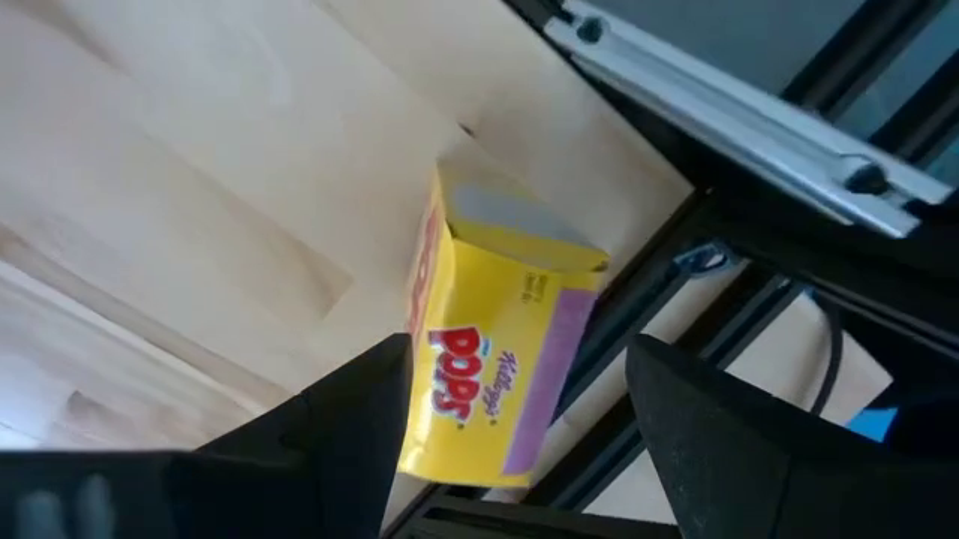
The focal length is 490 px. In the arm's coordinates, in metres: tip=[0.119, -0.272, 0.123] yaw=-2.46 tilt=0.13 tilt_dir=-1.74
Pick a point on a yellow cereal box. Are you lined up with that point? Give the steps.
Yellow cereal box: at (507, 274)
Where the gripper would land: (520, 339)
Error right in the image ~ -0.004 m
Error up in the image ~ 0.017 m
Image right, in the arm's axes = (cos(yaw), sin(yaw)) = (cos(-2.46), sin(-2.46)) = (-0.777, -0.630)
Image up, in the arm's axes = (-sin(yaw), cos(yaw)) = (0.630, -0.777)
Move = error right * image right + error up * image up = -0.004 * (-0.777, -0.630) + 0.017 * (0.630, -0.777) = (0.014, -0.011) m
Goal = tip + move = (0.119, -0.272) + (0.014, -0.011) = (0.133, -0.283) m
Distance to move = sqrt(0.014**2 + (-0.011)**2) = 0.018 m
Lined up (within 0.02 m)? 0.018 < 0.02, so yes
